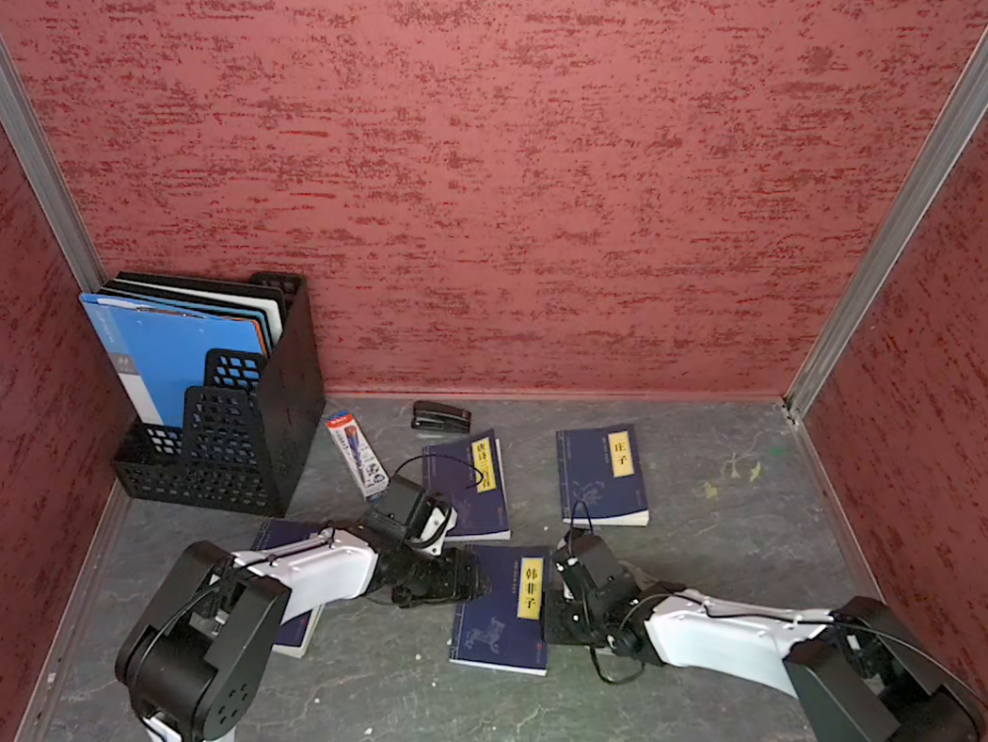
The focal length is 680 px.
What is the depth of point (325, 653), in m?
0.929
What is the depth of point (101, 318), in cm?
91.3
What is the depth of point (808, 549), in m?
1.046
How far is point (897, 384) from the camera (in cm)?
101.2
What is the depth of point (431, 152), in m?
0.910
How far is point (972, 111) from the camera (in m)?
0.856
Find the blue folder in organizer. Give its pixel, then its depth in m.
(165, 356), 0.927 m
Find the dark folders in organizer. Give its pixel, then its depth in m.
(265, 303), 0.917 m
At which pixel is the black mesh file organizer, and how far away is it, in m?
(247, 403), 0.867 m
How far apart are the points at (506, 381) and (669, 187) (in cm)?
42.3
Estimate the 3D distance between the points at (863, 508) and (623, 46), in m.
0.788
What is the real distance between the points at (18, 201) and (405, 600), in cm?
73.2
